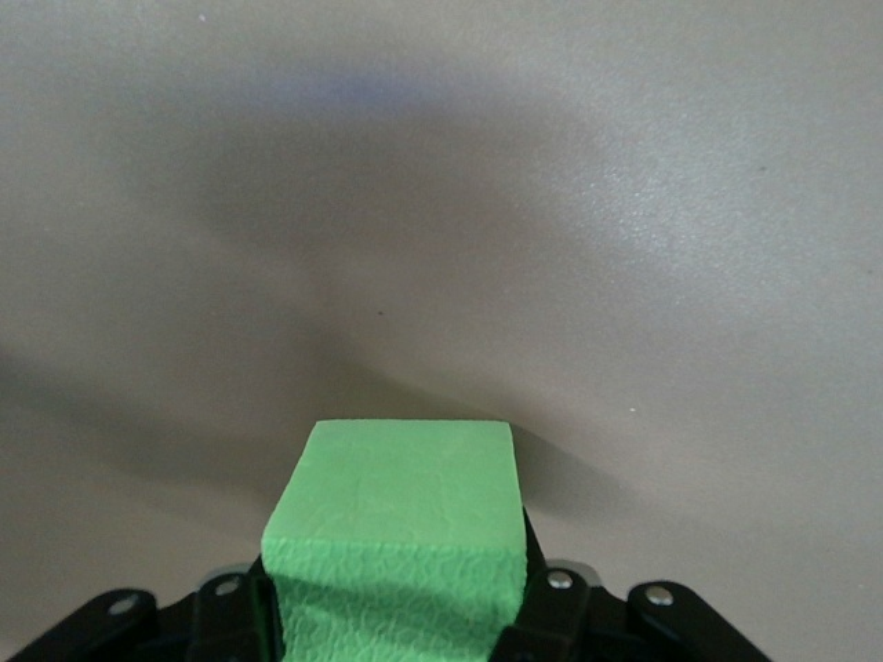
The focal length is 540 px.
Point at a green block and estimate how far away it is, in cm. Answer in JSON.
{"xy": [393, 552], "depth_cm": 11.2}
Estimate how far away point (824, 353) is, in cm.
14.9
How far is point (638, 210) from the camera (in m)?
0.141
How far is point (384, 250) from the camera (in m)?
0.150
